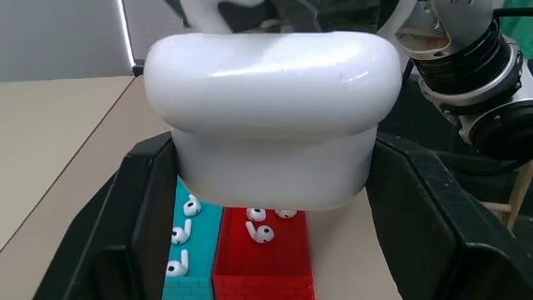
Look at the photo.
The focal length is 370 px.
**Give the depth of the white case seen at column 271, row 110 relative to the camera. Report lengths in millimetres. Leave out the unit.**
71

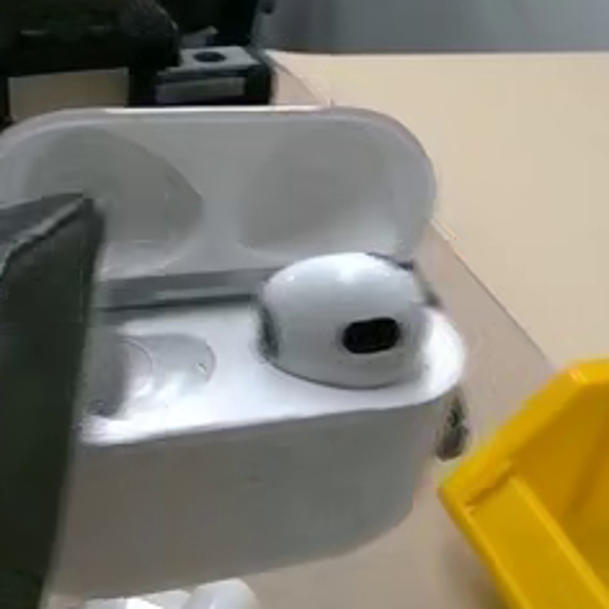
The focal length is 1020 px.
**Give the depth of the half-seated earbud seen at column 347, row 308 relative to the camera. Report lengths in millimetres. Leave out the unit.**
112

